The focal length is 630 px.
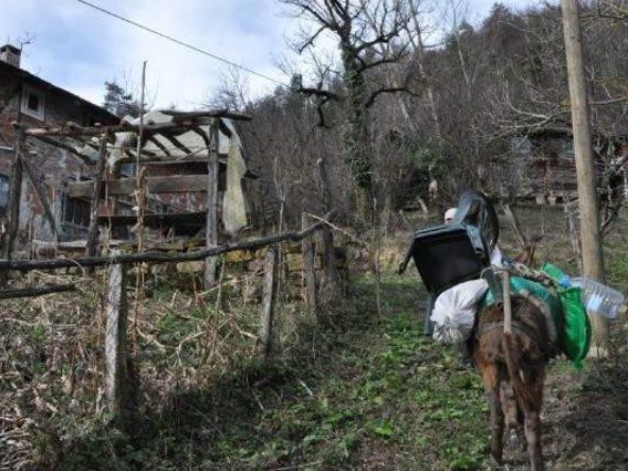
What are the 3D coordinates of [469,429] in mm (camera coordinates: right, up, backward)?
(1300, -1624, -5240)

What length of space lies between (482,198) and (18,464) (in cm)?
394

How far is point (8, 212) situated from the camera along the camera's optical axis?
902 centimetres

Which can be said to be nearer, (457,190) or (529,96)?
(529,96)

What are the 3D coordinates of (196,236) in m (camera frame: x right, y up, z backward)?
(-2.12, -0.01, -11.37)

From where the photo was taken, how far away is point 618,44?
12.2 meters

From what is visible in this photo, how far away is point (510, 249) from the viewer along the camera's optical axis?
15.2 meters

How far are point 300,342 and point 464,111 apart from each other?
1447cm

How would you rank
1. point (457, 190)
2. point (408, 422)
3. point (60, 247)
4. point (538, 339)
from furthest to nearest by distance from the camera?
point (457, 190)
point (60, 247)
point (408, 422)
point (538, 339)

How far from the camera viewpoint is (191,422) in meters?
5.00

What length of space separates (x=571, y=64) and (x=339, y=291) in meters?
4.31

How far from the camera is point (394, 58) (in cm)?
2139

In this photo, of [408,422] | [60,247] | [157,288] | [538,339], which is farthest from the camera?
[60,247]

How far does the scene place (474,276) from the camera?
199 inches

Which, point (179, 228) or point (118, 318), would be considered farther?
point (179, 228)

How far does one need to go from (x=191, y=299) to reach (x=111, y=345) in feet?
5.43

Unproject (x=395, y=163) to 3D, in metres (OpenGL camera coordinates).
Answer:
(2.35, 2.09, -18.10)

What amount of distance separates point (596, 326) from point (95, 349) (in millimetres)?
5280

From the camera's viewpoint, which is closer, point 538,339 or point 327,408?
point 538,339

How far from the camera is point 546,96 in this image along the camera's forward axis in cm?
1216

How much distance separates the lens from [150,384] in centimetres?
494

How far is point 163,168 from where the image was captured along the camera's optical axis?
1314cm

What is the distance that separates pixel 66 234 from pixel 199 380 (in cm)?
1600
